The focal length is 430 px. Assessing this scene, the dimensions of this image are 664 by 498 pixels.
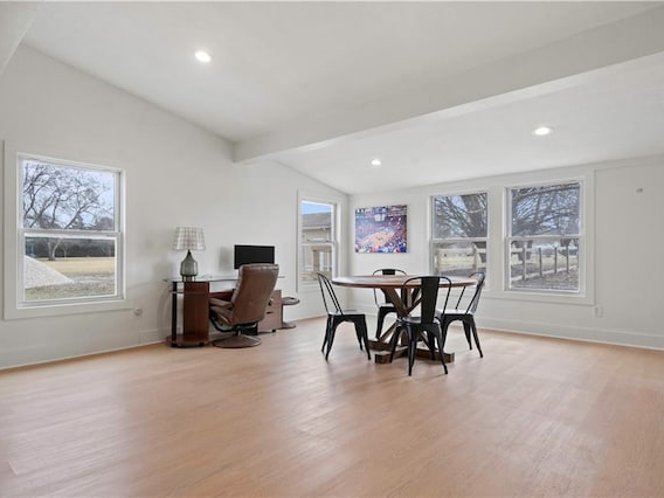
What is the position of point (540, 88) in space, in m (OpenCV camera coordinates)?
(1.58, -1.22, 3.25)

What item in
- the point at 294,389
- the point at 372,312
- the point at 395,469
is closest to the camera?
the point at 395,469

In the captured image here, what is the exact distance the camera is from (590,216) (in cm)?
527

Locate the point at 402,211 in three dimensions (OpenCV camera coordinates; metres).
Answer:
(1.17, -0.63, 7.12)

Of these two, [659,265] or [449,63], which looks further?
[659,265]

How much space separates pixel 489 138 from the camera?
4.85 metres

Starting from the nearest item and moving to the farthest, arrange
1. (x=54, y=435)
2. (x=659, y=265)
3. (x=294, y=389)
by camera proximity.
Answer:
1. (x=54, y=435)
2. (x=294, y=389)
3. (x=659, y=265)

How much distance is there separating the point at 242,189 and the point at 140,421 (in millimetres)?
3908

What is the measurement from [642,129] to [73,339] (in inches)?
244

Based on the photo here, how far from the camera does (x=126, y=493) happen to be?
192 centimetres

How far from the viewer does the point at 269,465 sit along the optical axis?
216 centimetres

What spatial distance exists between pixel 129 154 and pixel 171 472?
3.90 metres

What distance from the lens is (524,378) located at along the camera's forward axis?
3.65 meters

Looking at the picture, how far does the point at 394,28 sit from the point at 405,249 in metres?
4.26

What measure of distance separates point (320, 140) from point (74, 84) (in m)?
2.64

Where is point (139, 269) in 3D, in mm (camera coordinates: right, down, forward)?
(-2235, 237, 5023)

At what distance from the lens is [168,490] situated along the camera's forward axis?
1.95m

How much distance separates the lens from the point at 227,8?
3245 mm

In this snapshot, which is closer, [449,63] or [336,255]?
[449,63]

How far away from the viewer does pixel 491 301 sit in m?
6.06

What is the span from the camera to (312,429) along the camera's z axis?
2.60m

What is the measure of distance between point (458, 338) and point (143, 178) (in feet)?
14.0

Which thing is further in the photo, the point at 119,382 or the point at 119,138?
the point at 119,138
